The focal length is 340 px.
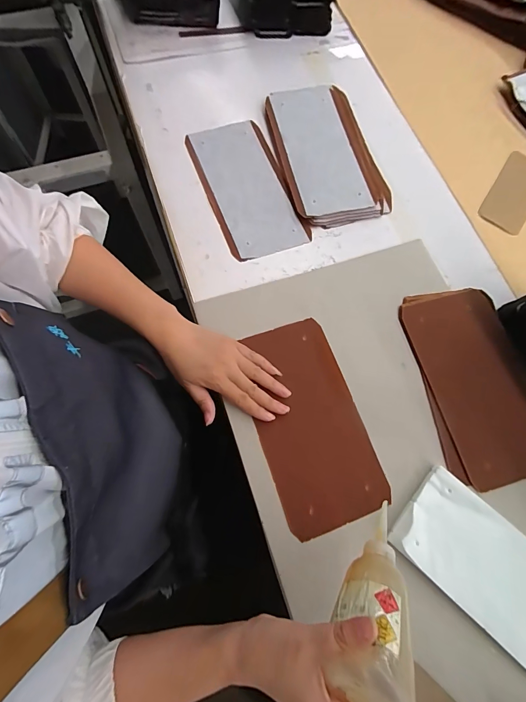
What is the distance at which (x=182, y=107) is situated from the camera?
568 mm

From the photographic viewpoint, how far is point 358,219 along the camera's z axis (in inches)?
20.65

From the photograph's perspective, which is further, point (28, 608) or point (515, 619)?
point (515, 619)

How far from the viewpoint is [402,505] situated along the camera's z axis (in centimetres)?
40.5

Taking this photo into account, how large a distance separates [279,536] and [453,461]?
23.4 centimetres

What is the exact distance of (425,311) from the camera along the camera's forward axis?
469mm

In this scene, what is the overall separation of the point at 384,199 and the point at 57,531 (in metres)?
0.574

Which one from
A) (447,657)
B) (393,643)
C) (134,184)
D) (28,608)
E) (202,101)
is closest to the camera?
(28,608)

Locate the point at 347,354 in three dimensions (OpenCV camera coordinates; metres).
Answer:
(0.119, 0.005, 0.475)

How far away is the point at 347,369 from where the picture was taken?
0.475m

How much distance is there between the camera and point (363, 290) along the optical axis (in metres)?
0.485

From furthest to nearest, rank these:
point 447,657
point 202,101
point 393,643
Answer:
point 202,101
point 447,657
point 393,643

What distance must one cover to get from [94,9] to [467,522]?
94.9 centimetres

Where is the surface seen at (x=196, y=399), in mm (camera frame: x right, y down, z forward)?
(-80, 58, 408)

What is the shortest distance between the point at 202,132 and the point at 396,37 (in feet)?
1.622

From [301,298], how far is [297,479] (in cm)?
24.1

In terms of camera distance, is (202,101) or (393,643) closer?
(393,643)

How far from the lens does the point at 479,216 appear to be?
0.541 metres

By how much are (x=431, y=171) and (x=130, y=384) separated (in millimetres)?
579

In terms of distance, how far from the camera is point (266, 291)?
0.479m

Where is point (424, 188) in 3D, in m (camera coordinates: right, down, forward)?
(0.264, -0.266, 0.553)

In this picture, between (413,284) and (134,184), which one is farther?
(134,184)

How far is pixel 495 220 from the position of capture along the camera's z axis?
538 millimetres
